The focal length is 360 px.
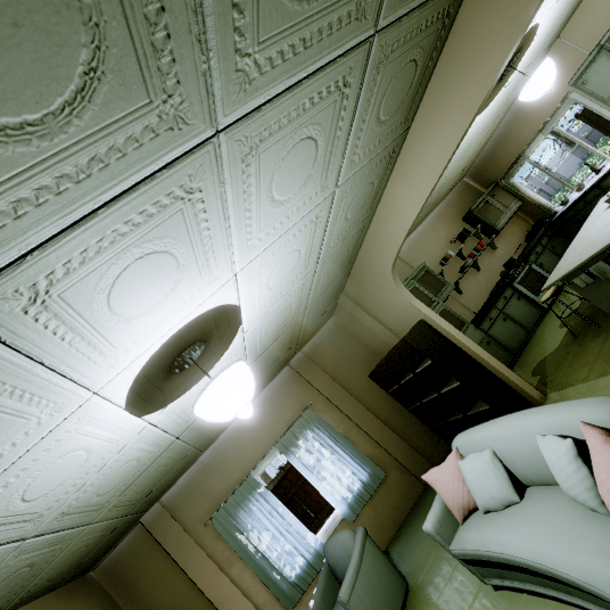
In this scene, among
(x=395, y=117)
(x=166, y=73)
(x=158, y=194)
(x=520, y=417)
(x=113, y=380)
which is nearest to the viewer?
(x=166, y=73)

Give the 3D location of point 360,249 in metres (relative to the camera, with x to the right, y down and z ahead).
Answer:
(0.69, -0.69, 4.62)

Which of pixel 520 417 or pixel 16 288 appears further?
pixel 520 417

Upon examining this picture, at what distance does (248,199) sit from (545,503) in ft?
8.21

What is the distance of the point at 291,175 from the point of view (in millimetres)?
2012

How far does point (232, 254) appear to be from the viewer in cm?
208

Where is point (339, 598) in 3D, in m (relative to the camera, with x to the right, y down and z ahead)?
(0.32, 2.73, 3.29)

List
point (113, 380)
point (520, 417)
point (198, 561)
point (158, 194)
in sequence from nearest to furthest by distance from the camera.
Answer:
point (158, 194)
point (113, 380)
point (520, 417)
point (198, 561)

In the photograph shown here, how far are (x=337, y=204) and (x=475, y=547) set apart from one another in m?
2.69

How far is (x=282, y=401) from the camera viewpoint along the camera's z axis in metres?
5.78

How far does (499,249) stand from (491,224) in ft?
1.82

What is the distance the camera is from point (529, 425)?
2.22 meters

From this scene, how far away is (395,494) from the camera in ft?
17.5

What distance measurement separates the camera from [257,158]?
1.66 meters

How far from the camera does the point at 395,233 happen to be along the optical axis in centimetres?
401

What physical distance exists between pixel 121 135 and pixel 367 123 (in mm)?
1705

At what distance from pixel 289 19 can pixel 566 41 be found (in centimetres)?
690

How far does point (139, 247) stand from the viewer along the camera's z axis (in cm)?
142

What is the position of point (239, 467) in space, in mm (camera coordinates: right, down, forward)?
(-965, 2398, 5278)

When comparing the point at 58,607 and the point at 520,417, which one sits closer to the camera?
the point at 520,417

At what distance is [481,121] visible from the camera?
5449 millimetres

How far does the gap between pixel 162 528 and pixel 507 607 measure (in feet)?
13.6

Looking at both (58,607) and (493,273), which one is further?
(493,273)
